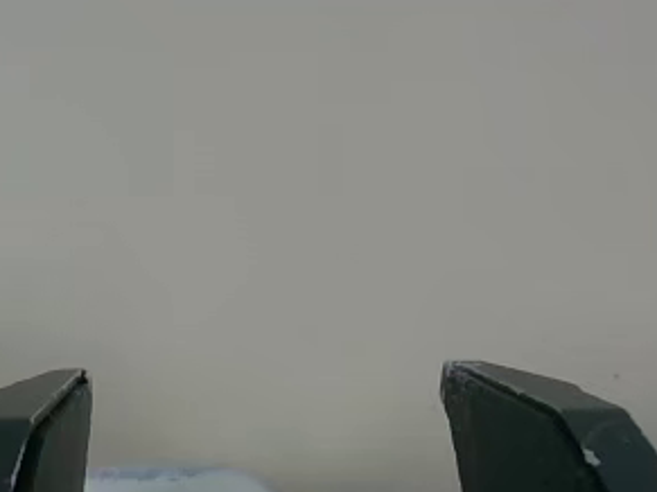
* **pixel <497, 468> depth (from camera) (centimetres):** 9
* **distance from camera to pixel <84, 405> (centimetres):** 9
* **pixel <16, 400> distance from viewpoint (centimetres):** 8
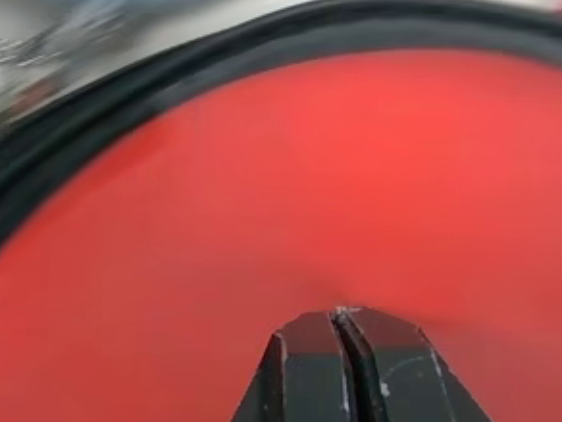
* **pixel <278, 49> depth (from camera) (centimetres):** 14
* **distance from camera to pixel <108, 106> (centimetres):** 13
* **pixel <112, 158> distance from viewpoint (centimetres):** 12
